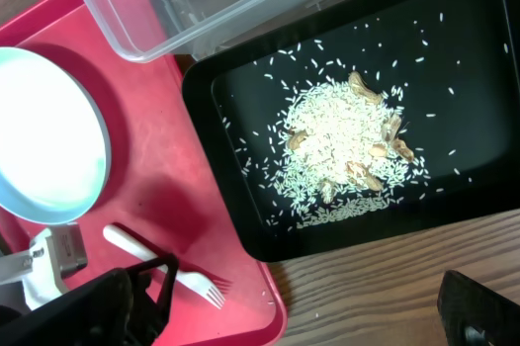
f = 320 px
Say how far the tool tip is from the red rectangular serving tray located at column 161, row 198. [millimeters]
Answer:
277 millimetres
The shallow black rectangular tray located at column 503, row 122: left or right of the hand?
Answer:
right
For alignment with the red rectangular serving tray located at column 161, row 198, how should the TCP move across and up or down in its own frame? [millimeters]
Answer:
132 millimetres left and 99 millimetres down
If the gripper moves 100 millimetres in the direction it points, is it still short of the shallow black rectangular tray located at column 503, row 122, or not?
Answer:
yep
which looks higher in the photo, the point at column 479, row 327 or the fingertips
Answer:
the fingertips
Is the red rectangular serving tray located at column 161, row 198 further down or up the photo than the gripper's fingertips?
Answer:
up
